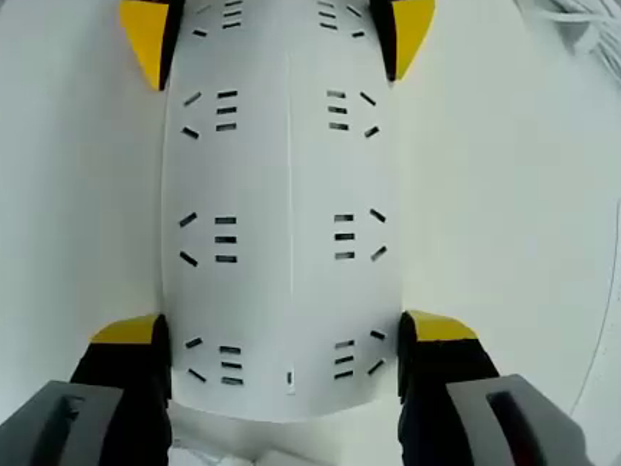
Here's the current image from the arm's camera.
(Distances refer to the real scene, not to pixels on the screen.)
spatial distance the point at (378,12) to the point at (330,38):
1.2 inches
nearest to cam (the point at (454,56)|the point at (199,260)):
The point at (199,260)
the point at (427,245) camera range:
5.3 inches
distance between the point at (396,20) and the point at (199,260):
4.7 inches
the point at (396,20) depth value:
3.8 inches
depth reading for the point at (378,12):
4.1 inches
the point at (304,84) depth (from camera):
3.8 inches
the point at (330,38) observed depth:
3.9 inches
